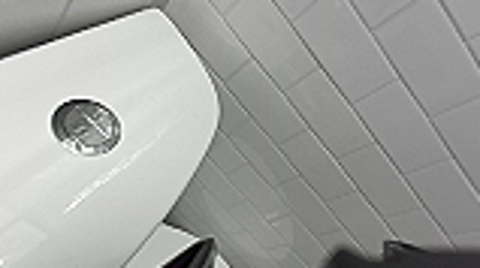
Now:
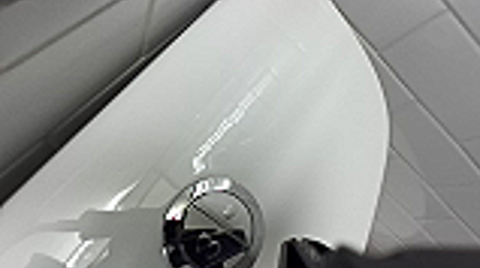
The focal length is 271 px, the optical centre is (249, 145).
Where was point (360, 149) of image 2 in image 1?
[194, 119]
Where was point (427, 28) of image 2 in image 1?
[245, 67]
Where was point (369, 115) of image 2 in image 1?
[204, 104]
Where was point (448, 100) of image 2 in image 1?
[264, 115]
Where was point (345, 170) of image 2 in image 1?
[181, 127]
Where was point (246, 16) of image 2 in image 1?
[123, 28]
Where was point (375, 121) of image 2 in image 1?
[208, 109]
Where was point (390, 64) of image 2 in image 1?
[231, 90]
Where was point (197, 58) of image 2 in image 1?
[85, 40]
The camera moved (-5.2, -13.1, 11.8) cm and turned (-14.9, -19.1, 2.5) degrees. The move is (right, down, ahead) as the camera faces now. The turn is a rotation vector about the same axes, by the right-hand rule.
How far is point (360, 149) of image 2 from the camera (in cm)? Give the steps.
Match in image 1: (194, 119)
Lens distortion: small
With the camera's turn undone = (194, 119) rotated by (14.9, 19.1, -2.5) degrees = (282, 45)
Shift in y = 45 - 149 = -104 px
Pixels from centre = 45 - 145 = -100 px
Depth = (focal length * move down - pixels from centre * move ahead) / shift = (271 * (-13.1) - (-100) * 11.8) / (-104) = (-3550.1 - (-1180)) / (-104) = -2370.1 / (-104) = 22.8 cm
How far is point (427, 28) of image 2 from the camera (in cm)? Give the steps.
Match in image 1: (245, 67)
Lens distortion: small
With the camera's turn undone = (245, 67) rotated by (14.9, 19.1, -2.5) degrees = (338, -27)
Shift in x = 338 - 427 = -89 px
Pixels from centre = 338 - 249 = 89 px
Depth = (focal length * move right - pixels from centre * move ahead) / shift = (271 * (-5.2) - 89 * 11.8) / (-89) = (-1409.2 - 1050.2) / (-89) = -2459.4 / (-89) = 27.6 cm
